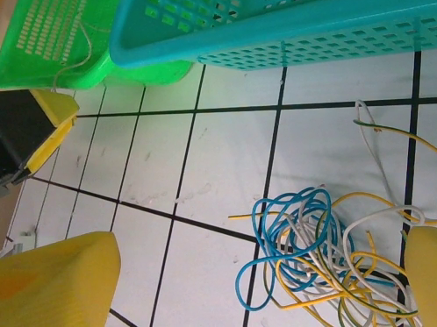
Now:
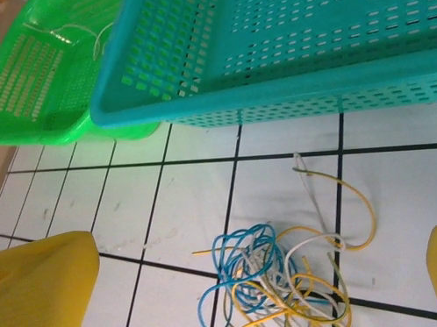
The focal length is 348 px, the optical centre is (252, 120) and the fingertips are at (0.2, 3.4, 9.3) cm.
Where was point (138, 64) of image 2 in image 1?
out of view
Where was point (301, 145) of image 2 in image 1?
[361, 91]
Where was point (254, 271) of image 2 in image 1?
[303, 242]
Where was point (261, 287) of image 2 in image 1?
[313, 264]
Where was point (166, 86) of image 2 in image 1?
[197, 20]
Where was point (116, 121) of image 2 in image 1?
[137, 59]
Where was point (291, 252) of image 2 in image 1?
[352, 227]
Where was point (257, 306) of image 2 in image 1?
[306, 284]
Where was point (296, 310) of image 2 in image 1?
[355, 294]
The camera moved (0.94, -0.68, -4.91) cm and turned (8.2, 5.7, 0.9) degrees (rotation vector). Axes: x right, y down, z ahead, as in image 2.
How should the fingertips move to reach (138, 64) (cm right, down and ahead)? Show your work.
In image 1: out of view, so can't triangulate
Estimated depth ≈ 31.8 cm
Right of the camera = (x - centre x) * depth / focal length = (138 - 252) * 31.8 / 348 = -10.4 cm
Down from the camera = (y - centre y) * depth / focal length = (64 - 120) * 31.8 / 348 = -5.1 cm
From the fingertips = (right, down, depth) - fingertips = (-10.4, -5.1, 31.8) - (0.2, 3.4, 9.3) = (-10.6, -8.5, 22.5) cm
If I closed now, would that point be between the fingertips? no
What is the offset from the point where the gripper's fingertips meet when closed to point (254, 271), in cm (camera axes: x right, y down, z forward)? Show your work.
In image 1: (303, 242)
Lens distortion: small
Without the rotation = (303, 242) rotated by (-8.2, -5.7, -0.9) degrees = (272, 299)
Shift in y = 299 - 271 = 28 px
Pixels from centre = 299 - 120 = 179 px
Depth = (focal length * move down - pixels from centre * move ahead) / shift = (348 * (-0.68) - 179 * (-4.91)) / 28 = (-236.64 - (-878.89)) / 28 = 642.25 / 28 = 22.9 cm
Right of the camera = (x - centre x) * depth / focal length = (254 - 252) * 22.9 / 348 = 0.1 cm
Down from the camera = (y - centre y) * depth / focal length = (271 - 120) * 22.9 / 348 = 9.9 cm
From the fingertips = (right, down, depth) - fingertips = (0.1, 9.9, 22.9) - (0.2, 3.4, 9.3) = (-0.1, 6.5, 13.6) cm
If I closed now, would that point be between the fingertips? no
